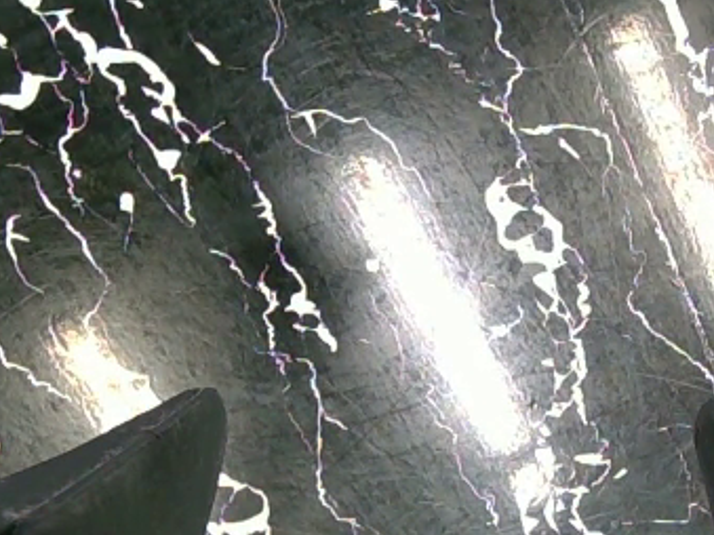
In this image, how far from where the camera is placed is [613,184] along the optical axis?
32.8 cm

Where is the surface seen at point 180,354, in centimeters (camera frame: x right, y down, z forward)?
(-6.4, 3.2, 31.2)

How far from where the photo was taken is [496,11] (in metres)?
0.315

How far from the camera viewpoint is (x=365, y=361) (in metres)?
0.321

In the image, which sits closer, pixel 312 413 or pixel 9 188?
pixel 9 188

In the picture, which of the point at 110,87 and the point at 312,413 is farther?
the point at 312,413

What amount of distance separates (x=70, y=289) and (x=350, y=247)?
100 mm

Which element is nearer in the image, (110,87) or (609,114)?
(110,87)

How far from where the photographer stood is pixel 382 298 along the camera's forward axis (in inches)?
12.58

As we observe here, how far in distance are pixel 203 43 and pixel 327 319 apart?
108 mm

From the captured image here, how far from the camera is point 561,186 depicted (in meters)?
0.325

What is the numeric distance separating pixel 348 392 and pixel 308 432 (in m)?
0.022

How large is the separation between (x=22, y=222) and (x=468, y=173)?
0.524ft

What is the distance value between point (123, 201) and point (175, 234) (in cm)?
2.1

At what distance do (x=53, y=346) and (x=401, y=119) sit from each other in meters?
0.149

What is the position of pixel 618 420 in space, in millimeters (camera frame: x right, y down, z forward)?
(112, 65, 338)

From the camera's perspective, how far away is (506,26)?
0.316 m

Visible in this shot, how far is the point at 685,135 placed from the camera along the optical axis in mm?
330

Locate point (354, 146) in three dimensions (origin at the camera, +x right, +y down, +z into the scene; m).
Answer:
(0.000, -0.045, 0.312)

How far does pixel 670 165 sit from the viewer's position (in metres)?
0.330

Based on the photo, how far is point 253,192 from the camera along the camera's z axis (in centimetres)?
30.9
